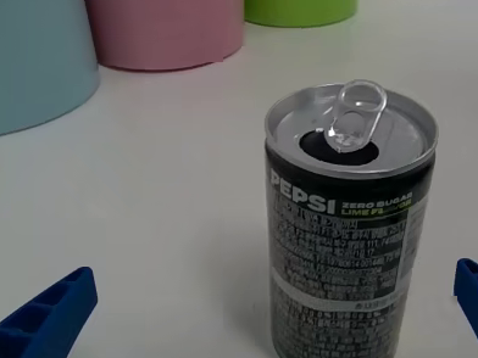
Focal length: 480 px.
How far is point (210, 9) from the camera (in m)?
0.41
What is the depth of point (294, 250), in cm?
14.8
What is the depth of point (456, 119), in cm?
34.6
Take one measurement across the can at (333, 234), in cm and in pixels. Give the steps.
Actual size ≈ 4.8 cm
Endpoints: (268, 234), (420, 234)
Size in the image = 420 - 268 = 152 px
